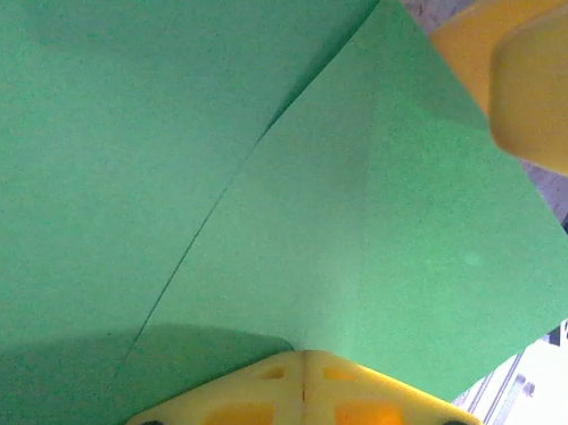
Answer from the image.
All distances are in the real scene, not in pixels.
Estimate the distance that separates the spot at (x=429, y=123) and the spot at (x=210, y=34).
approx 4.9 cm
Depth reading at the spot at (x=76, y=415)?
That's 6.0 cm.
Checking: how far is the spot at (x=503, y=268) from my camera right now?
Roughly 10.6 cm.
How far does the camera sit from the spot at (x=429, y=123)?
Maybe 8.9 cm.
